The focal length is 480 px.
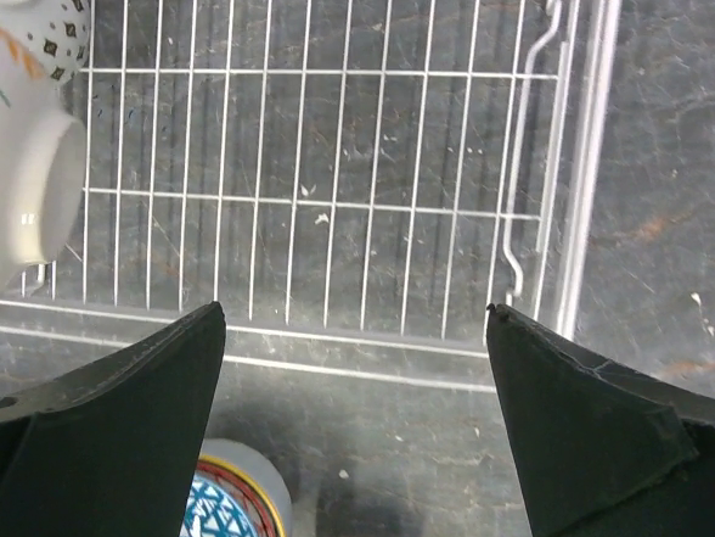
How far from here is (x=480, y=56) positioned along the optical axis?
33.0 centimetres

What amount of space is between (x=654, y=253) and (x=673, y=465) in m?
0.310

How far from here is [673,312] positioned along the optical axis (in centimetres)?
32.5

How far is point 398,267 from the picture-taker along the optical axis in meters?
0.355

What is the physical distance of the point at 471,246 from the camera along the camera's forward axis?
1.129ft

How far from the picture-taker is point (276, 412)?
383mm

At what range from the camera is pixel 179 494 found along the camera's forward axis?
112mm

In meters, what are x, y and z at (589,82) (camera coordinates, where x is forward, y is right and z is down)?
(0.320, 0.158, -0.127)

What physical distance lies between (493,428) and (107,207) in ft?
1.160

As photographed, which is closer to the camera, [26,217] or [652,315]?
[26,217]

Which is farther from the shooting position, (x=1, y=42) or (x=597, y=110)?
(x=597, y=110)

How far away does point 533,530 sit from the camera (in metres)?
0.111

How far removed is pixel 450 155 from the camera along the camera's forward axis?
34.0 centimetres

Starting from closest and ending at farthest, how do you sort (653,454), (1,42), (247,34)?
(653,454), (1,42), (247,34)

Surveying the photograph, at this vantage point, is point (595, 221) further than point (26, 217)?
Yes

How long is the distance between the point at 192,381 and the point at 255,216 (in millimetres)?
261

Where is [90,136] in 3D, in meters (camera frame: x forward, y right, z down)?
(0.387, -0.219, -0.108)

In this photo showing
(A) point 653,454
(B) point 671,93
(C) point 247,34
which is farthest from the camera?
(C) point 247,34

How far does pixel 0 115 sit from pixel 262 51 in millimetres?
248

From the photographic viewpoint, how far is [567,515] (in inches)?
3.65

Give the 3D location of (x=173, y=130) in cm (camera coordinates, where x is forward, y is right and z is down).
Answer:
(37.4, -14.6, -10.9)

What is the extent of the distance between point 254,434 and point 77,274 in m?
0.202

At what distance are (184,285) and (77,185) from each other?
0.217 metres
